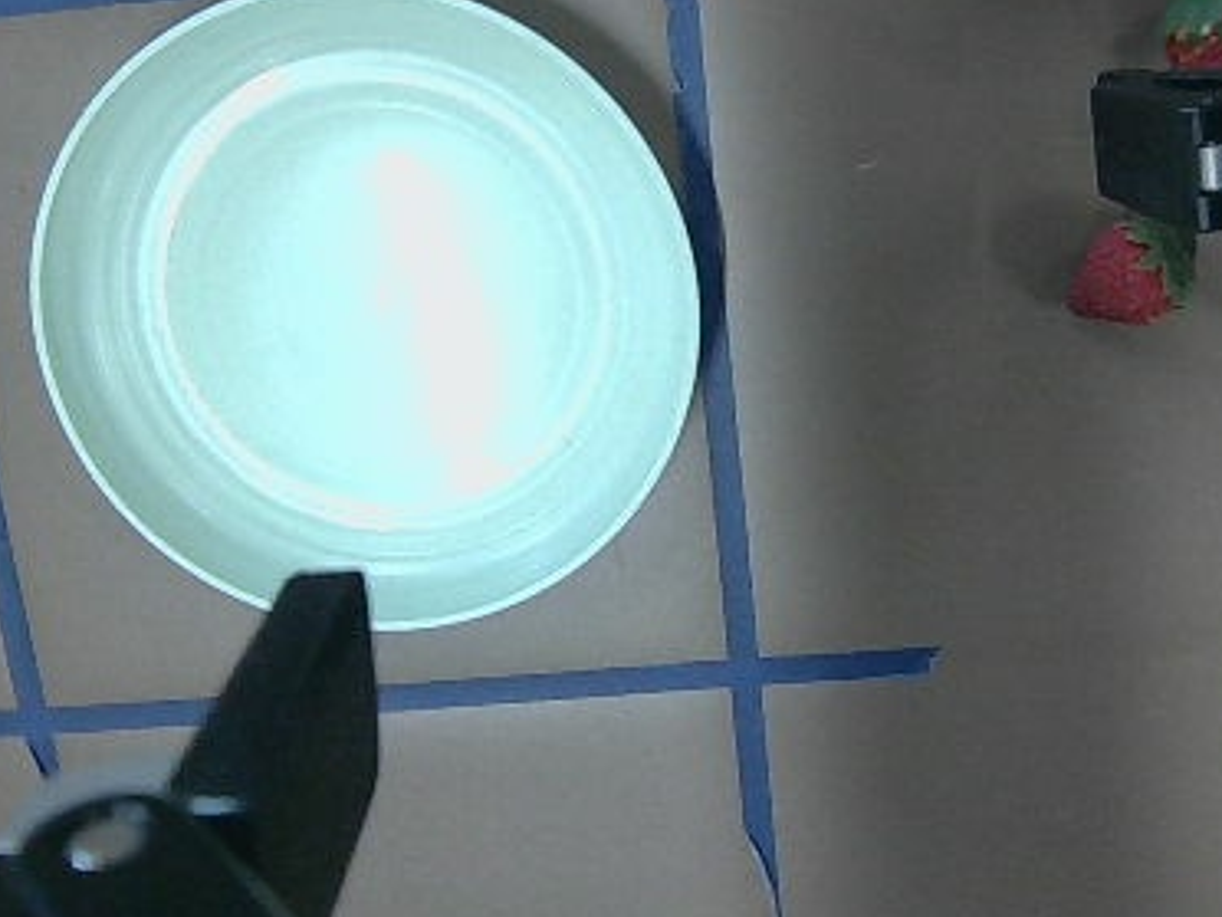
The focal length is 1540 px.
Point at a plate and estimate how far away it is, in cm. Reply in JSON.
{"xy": [369, 304], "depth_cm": 46.4}
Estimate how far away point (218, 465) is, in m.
0.474
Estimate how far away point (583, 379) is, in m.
0.465
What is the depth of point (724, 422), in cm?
47.6
